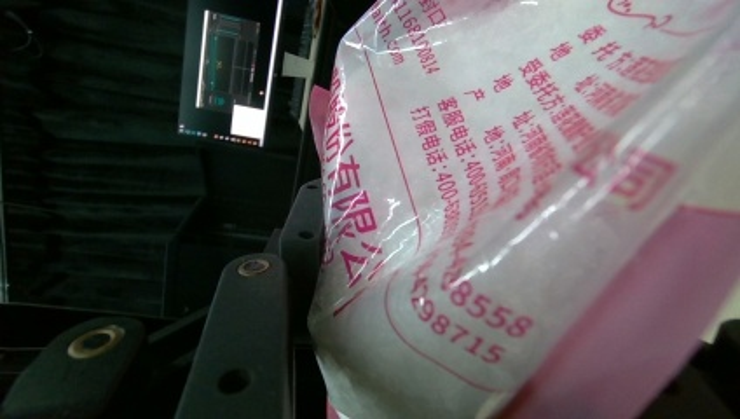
Identify whichever of point (421, 301) and point (130, 133) lies farther from the camera.
point (130, 133)
What's the range from the camera to point (180, 267), in cm?
157 centimeters
Point (49, 266) — depth, in cm?
217 centimeters
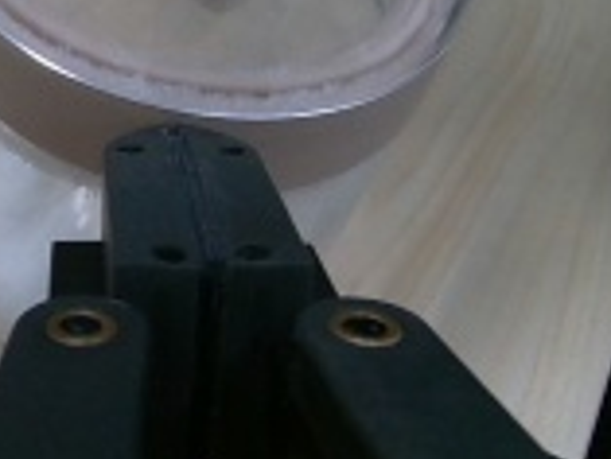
Identify whichever of point (480, 445) and point (542, 25) lies farther from the camera.
point (542, 25)
What's the range from the camera to point (71, 449), in cm?
6 centimeters
Point (321, 398) — depth, in cm?
7 centimeters
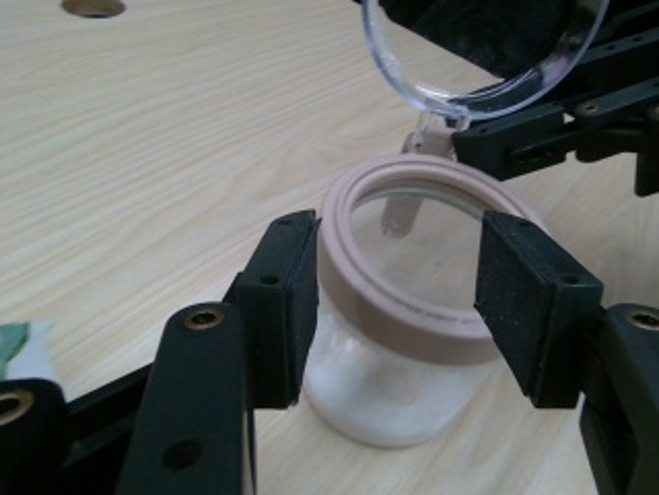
Identify whichever of point (151, 50) and point (429, 432) lies farther from the camera.
point (151, 50)
What's the range from the camera to point (106, 308), in cm?
21 centimeters
Point (361, 444) — depth, in cm?
19 centimeters
